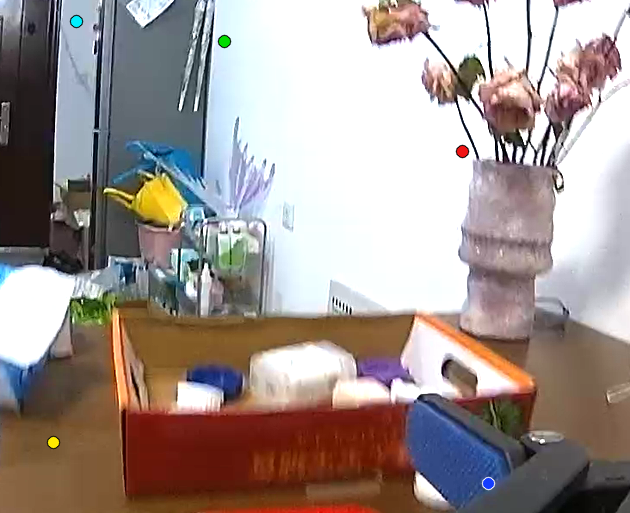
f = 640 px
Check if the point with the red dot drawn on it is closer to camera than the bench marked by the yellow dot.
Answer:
no
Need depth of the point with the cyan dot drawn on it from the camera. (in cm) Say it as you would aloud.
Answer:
four hundred thirty-eight centimetres
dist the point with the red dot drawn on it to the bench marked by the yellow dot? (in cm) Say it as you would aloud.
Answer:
one hundred five centimetres
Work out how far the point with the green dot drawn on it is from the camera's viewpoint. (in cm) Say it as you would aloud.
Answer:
two hundred ninety-two centimetres
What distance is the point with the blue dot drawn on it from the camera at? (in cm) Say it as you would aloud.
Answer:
eleven centimetres
